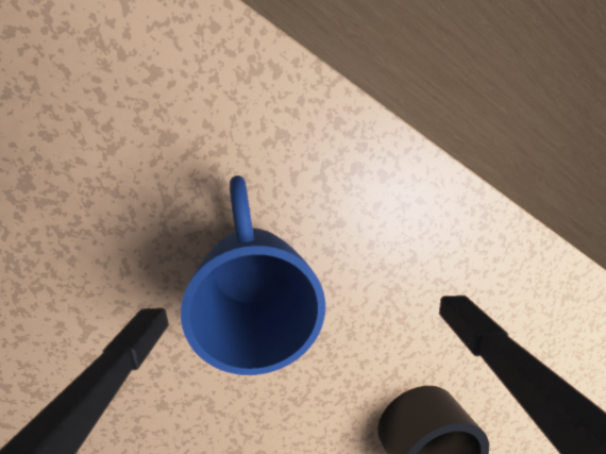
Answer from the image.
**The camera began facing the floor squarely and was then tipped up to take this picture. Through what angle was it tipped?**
17°.

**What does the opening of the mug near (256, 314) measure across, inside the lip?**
7 centimetres.

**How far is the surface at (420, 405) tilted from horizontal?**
90°.

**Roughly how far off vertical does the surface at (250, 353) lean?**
3°.

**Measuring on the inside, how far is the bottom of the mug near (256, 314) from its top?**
7 centimetres.

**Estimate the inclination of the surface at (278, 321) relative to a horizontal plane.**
84°.

